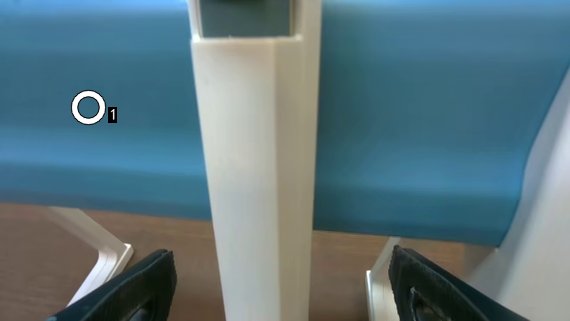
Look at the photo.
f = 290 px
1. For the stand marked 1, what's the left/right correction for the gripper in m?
0.068 meters left
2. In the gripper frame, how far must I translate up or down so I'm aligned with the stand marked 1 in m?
0.046 meters up
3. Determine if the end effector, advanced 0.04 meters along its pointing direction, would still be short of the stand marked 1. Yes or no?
no
